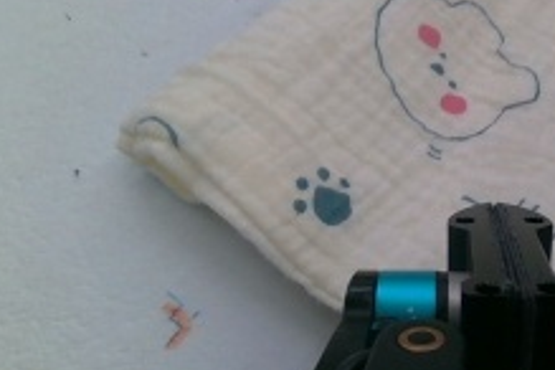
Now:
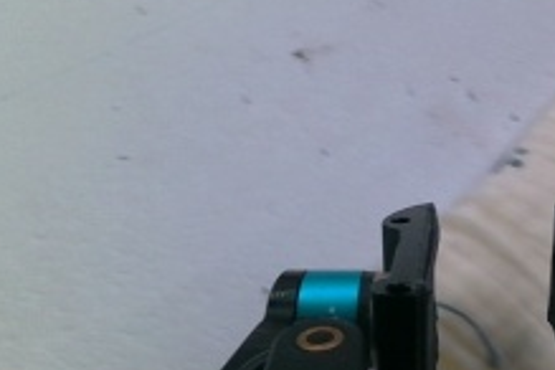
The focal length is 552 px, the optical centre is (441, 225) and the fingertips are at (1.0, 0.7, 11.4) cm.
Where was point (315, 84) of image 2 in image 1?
out of view
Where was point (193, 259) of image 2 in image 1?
[6, 152]
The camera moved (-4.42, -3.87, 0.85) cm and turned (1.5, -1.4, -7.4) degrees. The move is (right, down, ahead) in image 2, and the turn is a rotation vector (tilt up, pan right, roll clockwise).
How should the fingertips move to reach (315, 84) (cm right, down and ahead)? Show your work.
In image 1: out of view, so can't triangulate
Estimated depth ≈ 17.8 cm
Right of the camera = (x − centre x) × depth / focal length = (315 − 441) × 17.8 / 552 = -4.1 cm
Down from the camera = (y − centre y) × depth / focal length = (84 − 225) × 17.8 / 552 = -4.5 cm
From the fingertips = (right, down, depth) − fingertips = (-4.1, -4.5, 17.8) − (1.0, 0.7, 11.4) = (-5.1, -5.2, 6.4) cm
If I closed now, would that point be between the fingertips? no
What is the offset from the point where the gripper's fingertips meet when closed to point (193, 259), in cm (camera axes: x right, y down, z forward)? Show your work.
In image 1: (6, 152)
Lens distortion: small
With the camera's turn undone = (6, 152) rotated by (-1.5, 1.4, 7.4) degrees = (41, 115)
Disparity in x = 41 − 193 = -152 px
Pixels from centre = 41 − 441 = -400 px
Depth = (focal length × move right − pixels from centre × move ahead) / disparity = (552 × (-4.42) − (-400) × 0.85) / (-152) = (-2439.84 − (-340)) / (-152) = -2099.84 / (-152) = 13.8 cm
Right of the camera = (x − centre x) × depth / focal length = (193 − 441) × 13.8 / 552 = -6.2 cm
Down from the camera = (y − centre y) × depth / focal length = (259 − 225) × 13.8 / 552 = 0.9 cm
From the fingertips = (right, down, depth) − fingertips = (-6.2, 0.9, 13.8) − (1.0, 0.7, 11.4) = (-7.2, 0.2, 2.4) cm
If I closed now, would that point be between the fingertips? no
